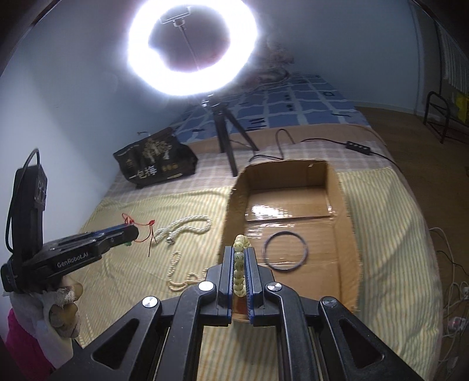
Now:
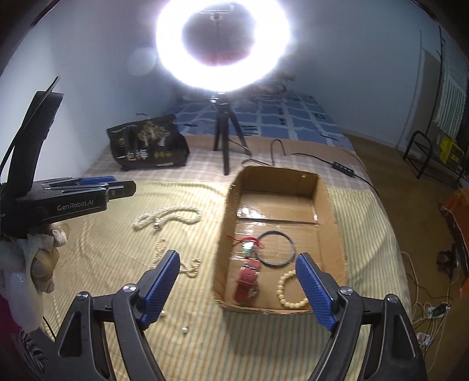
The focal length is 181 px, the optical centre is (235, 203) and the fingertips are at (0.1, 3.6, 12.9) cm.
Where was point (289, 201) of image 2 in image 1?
[300, 194]
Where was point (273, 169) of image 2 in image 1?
[277, 164]
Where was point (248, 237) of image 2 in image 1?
[257, 241]
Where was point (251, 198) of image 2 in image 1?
[260, 198]
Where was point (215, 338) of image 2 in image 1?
[226, 346]
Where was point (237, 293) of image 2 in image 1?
[239, 305]
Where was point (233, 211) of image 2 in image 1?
[238, 216]
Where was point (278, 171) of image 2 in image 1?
[282, 164]
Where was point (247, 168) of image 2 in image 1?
[249, 168]
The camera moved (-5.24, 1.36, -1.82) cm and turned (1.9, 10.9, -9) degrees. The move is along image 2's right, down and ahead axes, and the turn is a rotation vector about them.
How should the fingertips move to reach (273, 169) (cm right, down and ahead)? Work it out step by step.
Match in image 1: (277, 164)
Lens distortion: small
With the camera's turn undone = (277, 164) rotated by (-1.9, -10.9, 9) degrees = (247, 175)
Shift in x = 247 - 273 = -26 px
Pixels from centre = 247 - 235 = 12 px
Depth = (focal length × move right - pixels from centre × move ahead) / shift = (181 × (-5.24) - 12 × (-1.82)) / (-26) = (-948.44 - (-21.84)) / (-26) = -926.6 / (-26) = 35.6 cm
Right of the camera ≈ 7.7 cm
Down from the camera ≈ -6.9 cm
From the fingertips = (right, down, depth) - fingertips = (7.7, -6.9, 35.6) - (0.1, 3.6, 12.9) = (7.6, -10.5, 22.7) cm
Would the fingertips close on that exact spot? no
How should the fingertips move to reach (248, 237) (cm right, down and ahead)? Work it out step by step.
Match in image 1: (257, 241)
Lens distortion: small
With the camera's turn undone = (257, 241) rotated by (-1.9, -10.9, 9) degrees = (216, 248)
Shift in x = 216 - 248 = -32 px
Pixels from centre = 216 - 235 = -19 px
Depth = (focal length × move right - pixels from centre × move ahead) / shift = (181 × (-5.24) - (-19) × (-1.82)) / (-32) = (-948.44 - 34.58) / (-32) = -983.02 / (-32) = 30.7 cm
Right of the camera = (x - centre x) × depth / focal length = (248 - 235) × 30.7 / 181 = 2.2 cm
Down from the camera = (y - centre y) × depth / focal length = (237 - 203) × 30.7 / 181 = 5.8 cm
From the fingertips = (right, down, depth) - fingertips = (2.2, 5.8, 30.7) - (0.1, 3.6, 12.9) = (2.1, 2.2, 17.8) cm
Would the fingertips close on that exact spot? no
